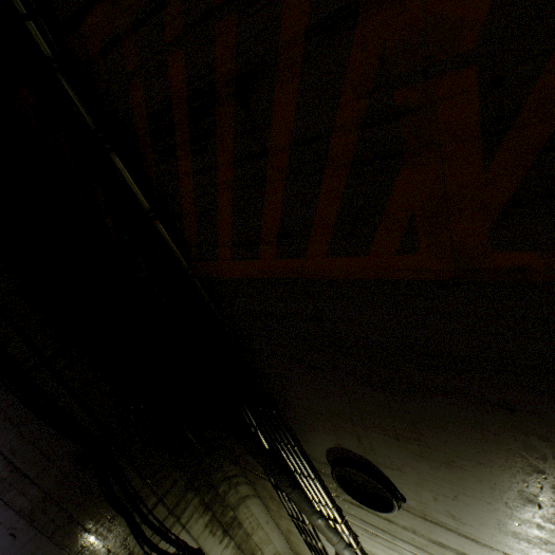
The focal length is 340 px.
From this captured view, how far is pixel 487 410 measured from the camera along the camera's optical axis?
2.19 metres

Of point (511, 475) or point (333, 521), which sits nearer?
point (511, 475)

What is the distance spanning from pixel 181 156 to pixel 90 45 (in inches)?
38.5

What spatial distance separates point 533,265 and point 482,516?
8.38 ft

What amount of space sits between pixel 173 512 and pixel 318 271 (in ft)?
17.3

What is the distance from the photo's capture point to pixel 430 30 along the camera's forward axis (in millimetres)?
1378

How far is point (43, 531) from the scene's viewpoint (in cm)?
414

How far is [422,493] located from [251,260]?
280 cm

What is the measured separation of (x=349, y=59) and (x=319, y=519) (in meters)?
5.29

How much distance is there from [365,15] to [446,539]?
14.9ft

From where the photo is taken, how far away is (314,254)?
2.37m

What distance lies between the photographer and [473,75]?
1368 millimetres

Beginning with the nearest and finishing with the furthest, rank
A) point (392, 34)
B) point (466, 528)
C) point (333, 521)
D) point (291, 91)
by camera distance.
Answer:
point (392, 34) < point (291, 91) < point (466, 528) < point (333, 521)

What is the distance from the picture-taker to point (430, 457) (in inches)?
110

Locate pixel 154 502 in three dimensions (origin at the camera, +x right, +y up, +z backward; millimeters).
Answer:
(-1862, -3466, -5204)

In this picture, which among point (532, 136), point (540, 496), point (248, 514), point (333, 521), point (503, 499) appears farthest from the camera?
point (248, 514)

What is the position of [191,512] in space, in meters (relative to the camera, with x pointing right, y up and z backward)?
(-1.43, -3.99, -5.70)

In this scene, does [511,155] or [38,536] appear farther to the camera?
[38,536]

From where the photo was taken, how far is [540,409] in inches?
77.0

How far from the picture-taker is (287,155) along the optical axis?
2084 mm

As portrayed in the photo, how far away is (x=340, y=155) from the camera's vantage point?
6.17 ft

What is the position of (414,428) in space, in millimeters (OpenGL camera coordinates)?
(1157, -1264, -2722)

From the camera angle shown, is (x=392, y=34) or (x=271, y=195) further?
(x=271, y=195)
